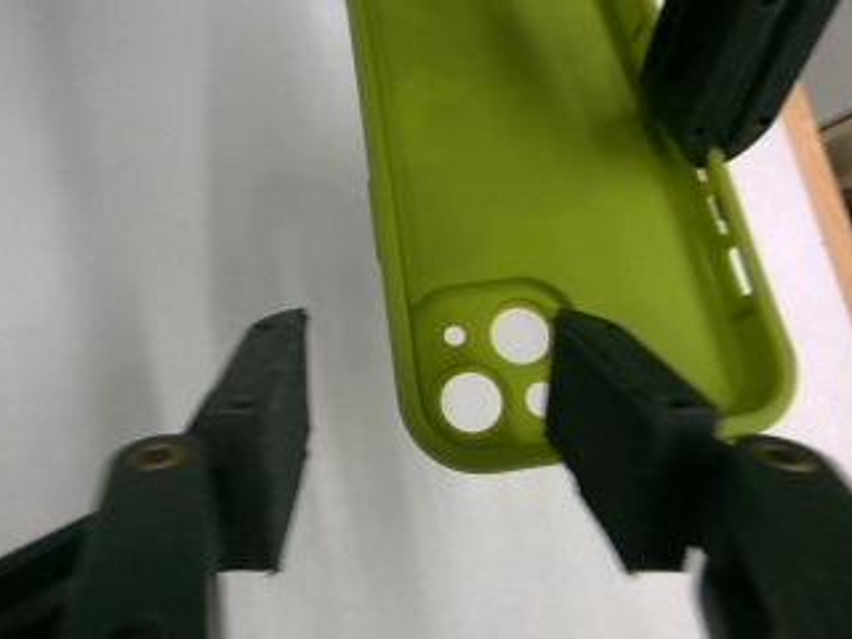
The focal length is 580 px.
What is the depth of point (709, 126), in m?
0.121
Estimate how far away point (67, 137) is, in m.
0.174
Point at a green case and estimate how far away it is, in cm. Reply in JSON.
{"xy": [547, 209], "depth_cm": 13.6}
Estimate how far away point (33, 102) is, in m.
0.171
